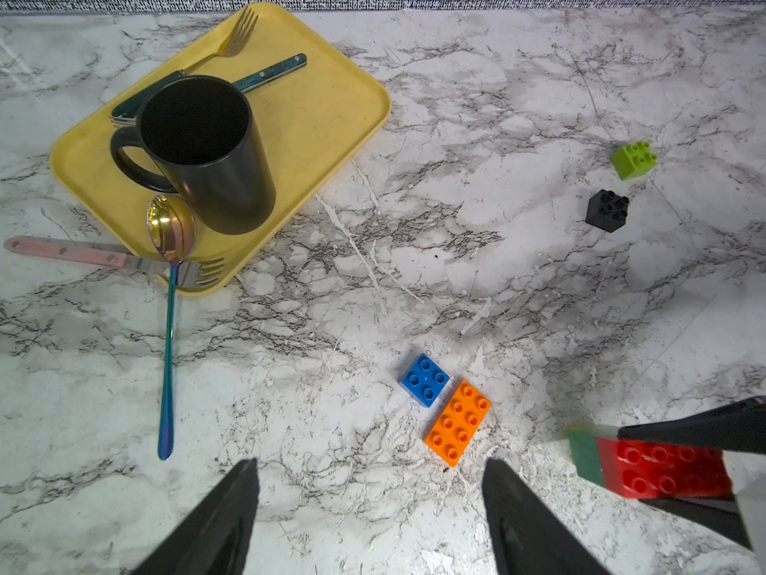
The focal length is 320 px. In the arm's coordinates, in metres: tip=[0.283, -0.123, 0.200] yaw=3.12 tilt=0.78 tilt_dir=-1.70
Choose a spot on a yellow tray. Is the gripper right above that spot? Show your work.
Yellow tray: at (319, 114)
Going straight down, the gripper lands at: (342, 428)
Offset right in the picture ≈ -0.031 m
Offset up in the picture ≈ 0.299 m
Picture right, in the arm's axes = (cos(yaw), sin(yaw)) = (cos(3.12), sin(3.12)) = (-1.000, 0.022)
Picture up, in the arm's axes = (-sin(yaw), cos(yaw)) = (-0.022, -1.000)
Move = offset right · picture right + offset up · picture up = -0.031 · (-1.000, 0.022) + 0.299 · (-0.022, -1.000) = (0.024, -0.300) m
New position = tip + move = (0.283, -0.123) + (0.024, -0.300) = (0.307, -0.423) m
Length of the move = √(0.024² + (-0.300)²) = 0.301 m
Lined up (within 0.02 m)? 0.301 ≥ 0.02, so no
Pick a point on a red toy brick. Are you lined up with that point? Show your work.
Red toy brick: at (661, 468)
Going straight down, the gripper lands at: (342, 428)
Offset right in the picture ≈ 0.193 m
Offset up in the picture ≈ -0.019 m
Picture right, in the arm's axes = (cos(yaw), sin(yaw)) = (cos(3.12), sin(3.12)) = (-1.000, 0.022)
Picture up, in the arm's axes = (-sin(yaw), cos(yaw)) = (-0.022, -1.000)
Move = offset right · picture right + offset up · picture up = 0.193 · (-1.000, 0.022) + (-0.019) · (-0.022, -1.000) = (-0.193, 0.023) m
New position = tip + move = (0.283, -0.123) + (-0.193, 0.023) = (0.090, -0.100) m
Length of the move = √((-0.193)² + 0.023²) = 0.194 m
Lined up (within 0.02 m)? 0.194 ≥ 0.02, so no
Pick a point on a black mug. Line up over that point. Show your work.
Black mug: at (204, 149)
Going straight down, the gripper lands at: (342, 428)
Offset right in the picture ≈ -0.131 m
Offset up in the picture ≈ 0.224 m
Picture right, in the arm's axes = (cos(yaw), sin(yaw)) = (cos(3.12), sin(3.12)) = (-1.000, 0.022)
Picture up, in the arm's axes = (-sin(yaw), cos(yaw)) = (-0.022, -1.000)
Move = offset right · picture right + offset up · picture up = -0.131 · (-1.000, 0.022) + 0.224 · (-0.022, -1.000) = (0.126, -0.227) m
New position = tip + move = (0.283, -0.123) + (0.126, -0.227) = (0.409, -0.350) m
Length of the move = √(0.126² + (-0.227)²) = 0.260 m
Lined up before moving (within 0.02 m)? 0.260 ≥ 0.02, so no
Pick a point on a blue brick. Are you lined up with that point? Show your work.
Blue brick: at (424, 379)
Going straight down, the gripper lands at: (342, 428)
Offset right in the picture ≈ 0.068 m
Offset up in the picture ≈ 0.036 m
Picture right, in the arm's axes = (cos(yaw), sin(yaw)) = (cos(3.12), sin(3.12)) = (-1.000, 0.022)
Picture up, in the arm's axes = (-sin(yaw), cos(yaw)) = (-0.022, -1.000)
Move = offset right · picture right + offset up · picture up = 0.068 · (-1.000, 0.022) + 0.036 · (-0.022, -1.000) = (-0.069, -0.035) m
New position = tip + move = (0.283, -0.123) + (-0.069, -0.035) = (0.214, -0.158) m
Length of the move = √((-0.069)² + (-0.035)²) = 0.077 m
Lined up (within 0.02 m)? 0.077 ≥ 0.02, so no
